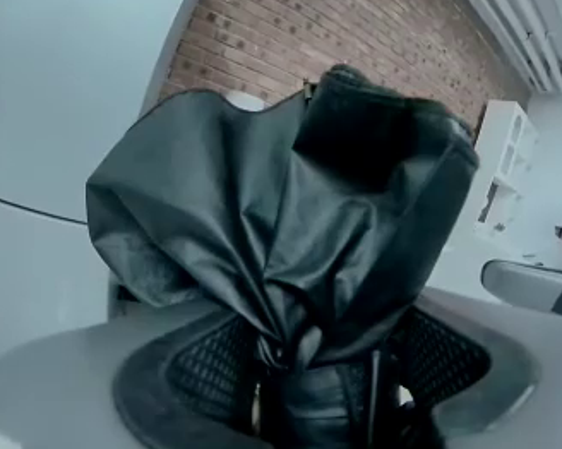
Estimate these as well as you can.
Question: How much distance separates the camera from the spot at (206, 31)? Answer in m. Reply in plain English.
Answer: 0.92 m, roughly.

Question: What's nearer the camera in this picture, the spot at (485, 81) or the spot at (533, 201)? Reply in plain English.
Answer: It looks like the spot at (485, 81) is nearer.

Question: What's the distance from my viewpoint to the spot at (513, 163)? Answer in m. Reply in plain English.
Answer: That's 1.70 m.

